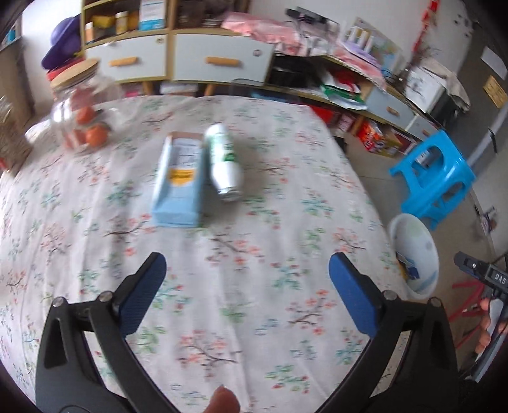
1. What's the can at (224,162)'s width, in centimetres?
3.2
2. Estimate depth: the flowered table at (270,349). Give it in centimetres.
14.6
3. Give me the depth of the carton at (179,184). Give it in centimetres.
19.1
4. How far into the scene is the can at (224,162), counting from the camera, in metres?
0.220
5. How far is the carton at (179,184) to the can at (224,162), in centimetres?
5.8
